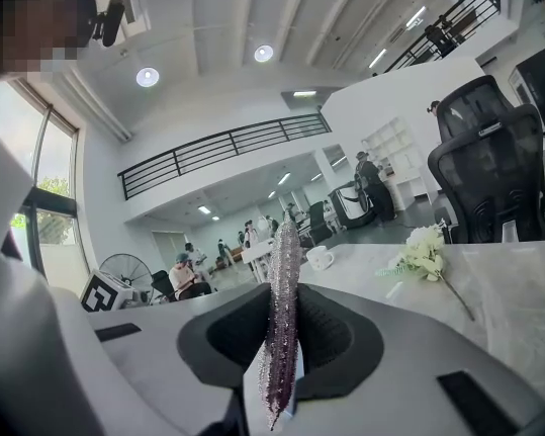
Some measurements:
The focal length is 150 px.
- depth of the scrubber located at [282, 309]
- approximately 9.8 centimeters
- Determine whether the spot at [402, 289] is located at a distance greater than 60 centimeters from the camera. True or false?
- false
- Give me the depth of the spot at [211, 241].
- approximately 517.7 centimeters
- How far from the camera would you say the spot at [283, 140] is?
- approximately 400.9 centimeters
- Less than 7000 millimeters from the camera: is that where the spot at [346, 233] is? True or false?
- true
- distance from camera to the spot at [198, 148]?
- approximately 343.9 centimeters
